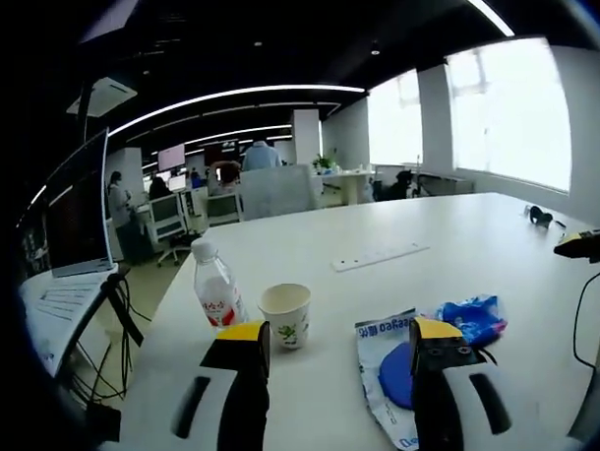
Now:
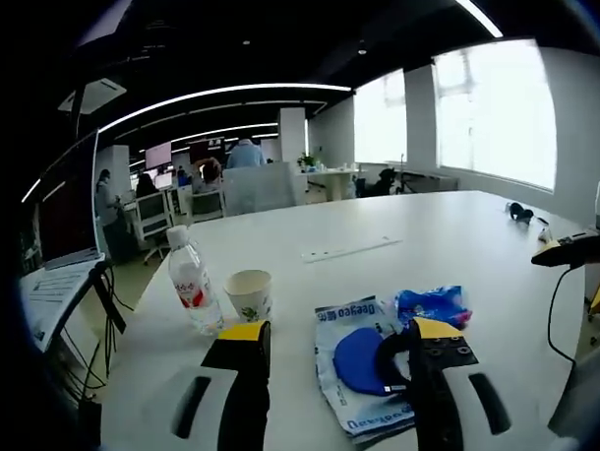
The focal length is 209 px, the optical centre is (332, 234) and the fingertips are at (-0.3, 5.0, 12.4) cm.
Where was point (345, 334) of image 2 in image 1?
[388, 350]
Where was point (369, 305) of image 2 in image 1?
[410, 319]
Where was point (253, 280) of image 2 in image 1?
[290, 296]
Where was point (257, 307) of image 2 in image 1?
[295, 325]
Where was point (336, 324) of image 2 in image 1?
[378, 339]
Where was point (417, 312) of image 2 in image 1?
[457, 324]
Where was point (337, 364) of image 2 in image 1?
[383, 382]
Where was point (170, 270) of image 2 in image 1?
[196, 286]
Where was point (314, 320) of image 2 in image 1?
[354, 336]
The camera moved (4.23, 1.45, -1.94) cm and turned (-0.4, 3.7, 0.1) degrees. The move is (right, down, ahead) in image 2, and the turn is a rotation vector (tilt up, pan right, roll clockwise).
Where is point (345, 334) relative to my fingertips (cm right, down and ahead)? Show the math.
Same point in image 1: (388, 350)
Lens distortion: too large to triangulate
Estimated depth ~ 27.5 cm
Right of the camera ~ 1.9 cm
Down from the camera ~ 14.2 cm
From the fingertips = (right, down, depth) - fingertips = (1.9, 14.2, 27.5) - (-0.3, 5.0, 12.4) = (2.2, 9.2, 15.1) cm
If I closed now, would that point be between the fingertips? no
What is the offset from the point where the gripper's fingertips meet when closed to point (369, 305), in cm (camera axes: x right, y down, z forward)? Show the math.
Same point in image 1: (410, 319)
Lens distortion: too large to triangulate
Estimated depth ~ 31.5 cm
Right of the camera ~ 5.9 cm
Down from the camera ~ 11.3 cm
From the fingertips = (right, down, depth) - fingertips = (5.9, 11.3, 31.5) - (-0.3, 5.0, 12.4) = (6.2, 6.3, 19.1) cm
If I closed now, would that point be between the fingertips? no
